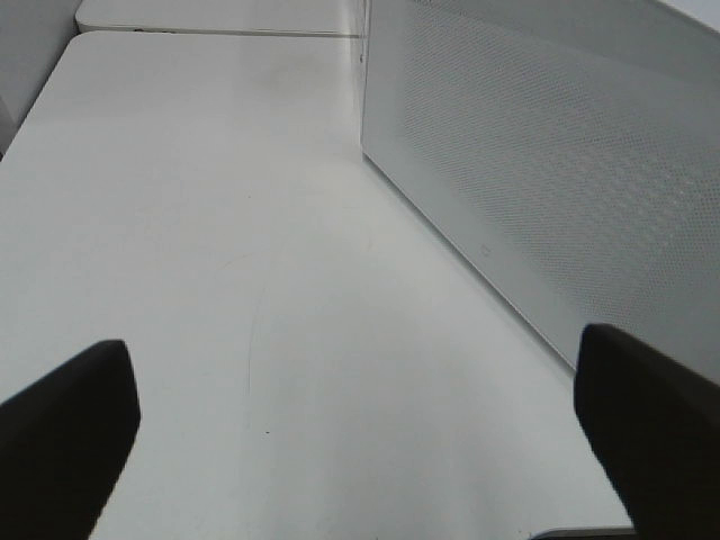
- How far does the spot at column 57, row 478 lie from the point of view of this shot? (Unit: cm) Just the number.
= 9.2
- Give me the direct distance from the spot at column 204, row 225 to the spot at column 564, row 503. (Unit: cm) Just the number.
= 34.3
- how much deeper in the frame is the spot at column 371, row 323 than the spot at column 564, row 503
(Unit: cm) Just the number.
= 8.0
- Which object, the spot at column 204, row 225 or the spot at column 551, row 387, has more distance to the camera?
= spot at column 204, row 225
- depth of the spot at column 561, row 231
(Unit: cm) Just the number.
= 35.6
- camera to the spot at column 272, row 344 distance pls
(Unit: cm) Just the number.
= 40.8
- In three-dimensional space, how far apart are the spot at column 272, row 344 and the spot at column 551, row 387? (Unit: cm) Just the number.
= 20.1
